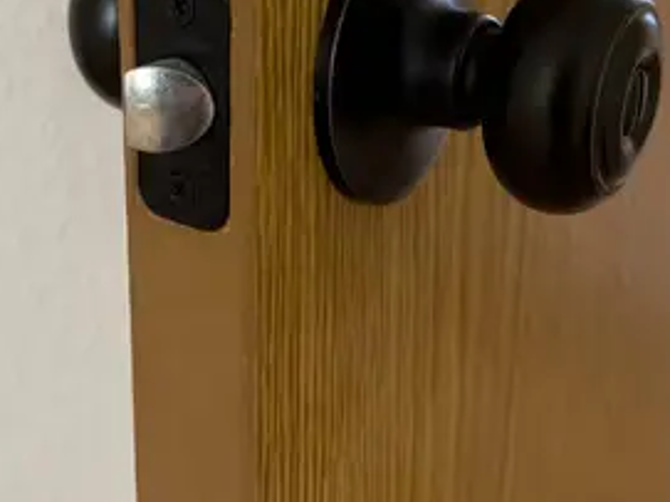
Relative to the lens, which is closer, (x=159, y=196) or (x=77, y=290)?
(x=159, y=196)

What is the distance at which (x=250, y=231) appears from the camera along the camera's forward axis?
1.00 feet

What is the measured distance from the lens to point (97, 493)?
0.78m

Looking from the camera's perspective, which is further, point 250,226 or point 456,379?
point 456,379

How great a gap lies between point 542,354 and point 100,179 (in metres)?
0.30

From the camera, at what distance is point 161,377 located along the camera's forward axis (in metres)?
0.33

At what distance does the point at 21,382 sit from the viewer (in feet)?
2.44

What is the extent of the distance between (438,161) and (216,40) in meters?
0.10

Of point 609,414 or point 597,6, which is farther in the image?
point 609,414

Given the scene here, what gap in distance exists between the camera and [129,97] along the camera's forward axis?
30cm

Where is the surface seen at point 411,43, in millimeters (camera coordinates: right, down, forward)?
(18, -49, 326)

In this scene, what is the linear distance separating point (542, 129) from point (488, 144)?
0.05ft

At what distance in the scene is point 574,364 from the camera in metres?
0.50

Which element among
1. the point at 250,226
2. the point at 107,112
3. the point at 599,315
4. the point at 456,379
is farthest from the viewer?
the point at 107,112

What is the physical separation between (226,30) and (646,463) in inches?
14.7

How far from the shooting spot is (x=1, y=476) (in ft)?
2.54

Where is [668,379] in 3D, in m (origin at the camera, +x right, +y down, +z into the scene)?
(0.14, 0.05, 0.60)

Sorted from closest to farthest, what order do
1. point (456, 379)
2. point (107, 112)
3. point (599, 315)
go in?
point (456, 379) < point (599, 315) < point (107, 112)

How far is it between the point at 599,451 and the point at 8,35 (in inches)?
13.2

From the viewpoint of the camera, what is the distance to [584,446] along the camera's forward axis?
53 centimetres

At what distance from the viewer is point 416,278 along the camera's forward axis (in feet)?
1.24

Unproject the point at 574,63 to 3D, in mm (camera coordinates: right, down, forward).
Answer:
(57, -45, 330)

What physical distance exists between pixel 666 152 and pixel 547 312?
10 centimetres
